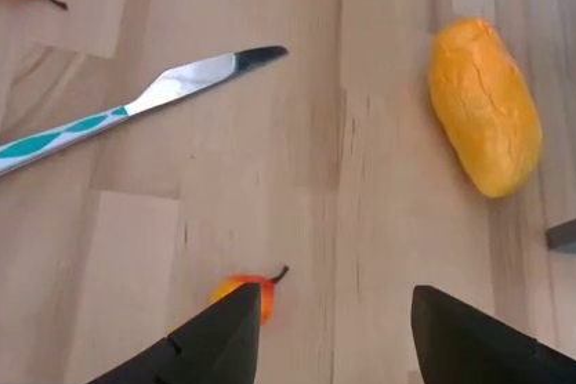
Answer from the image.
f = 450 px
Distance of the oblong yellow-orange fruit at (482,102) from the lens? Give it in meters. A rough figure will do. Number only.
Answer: 0.27
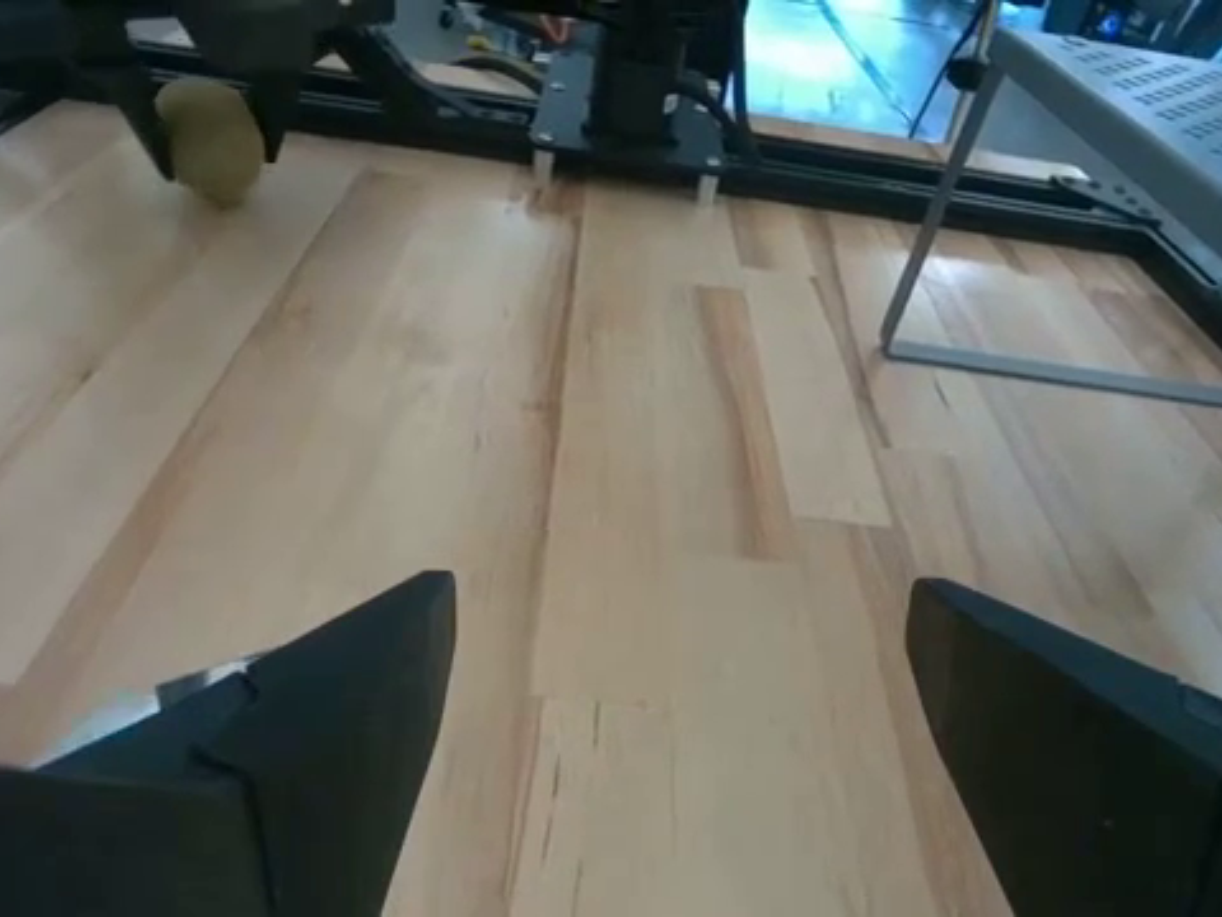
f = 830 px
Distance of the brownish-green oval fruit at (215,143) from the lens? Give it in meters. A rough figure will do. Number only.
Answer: 0.42
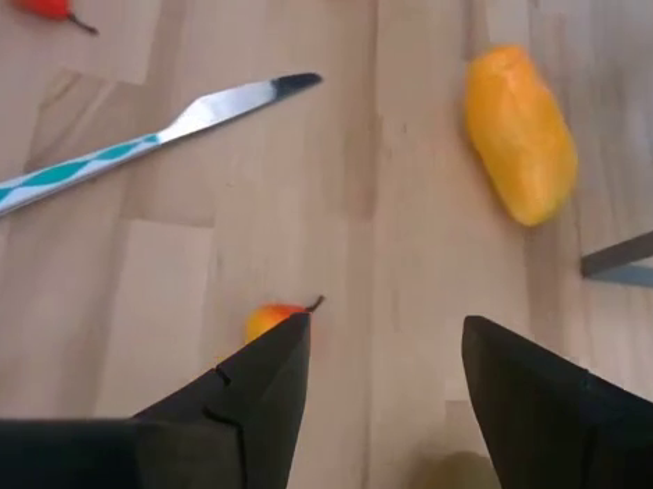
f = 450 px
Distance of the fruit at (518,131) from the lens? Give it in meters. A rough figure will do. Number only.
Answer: 0.28
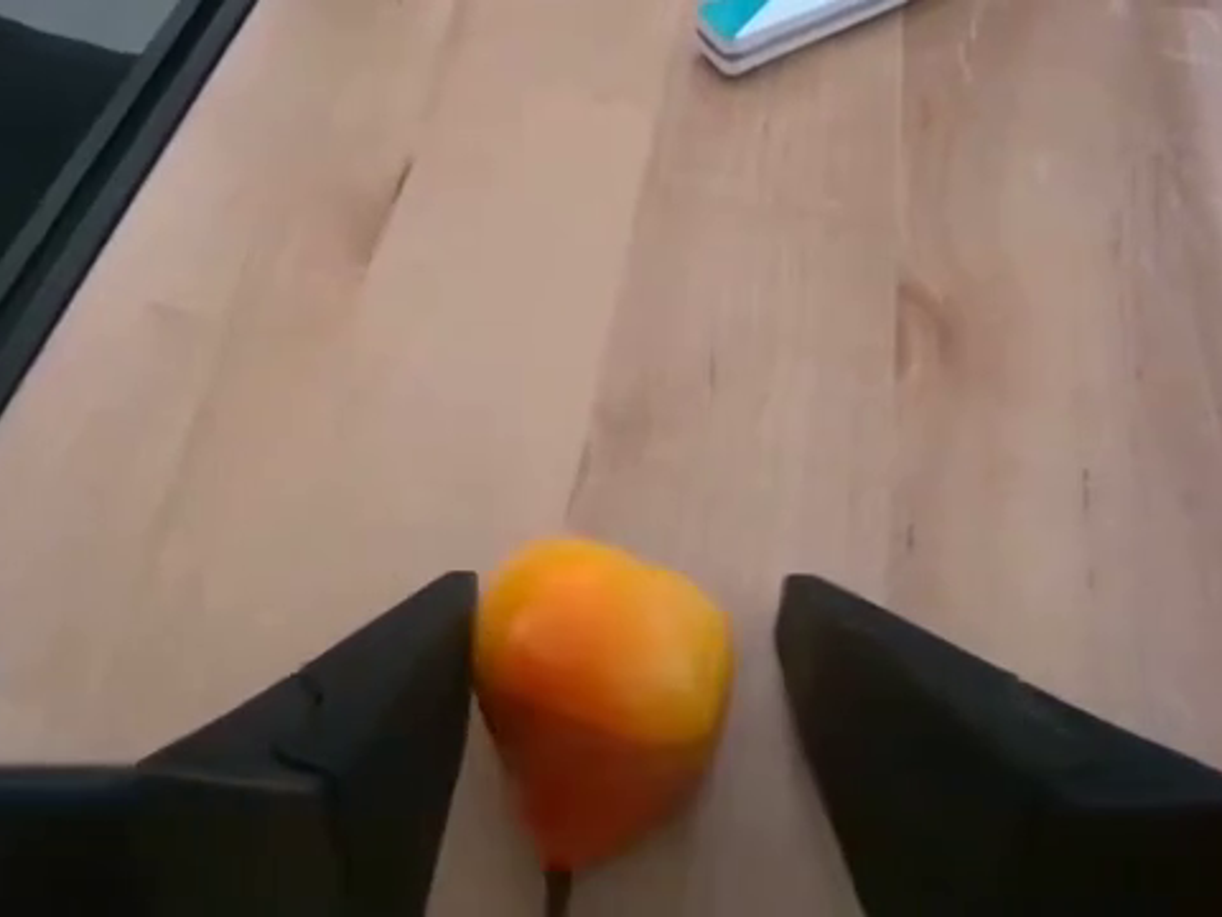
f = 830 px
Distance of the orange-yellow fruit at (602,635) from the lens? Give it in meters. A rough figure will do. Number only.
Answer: 0.09
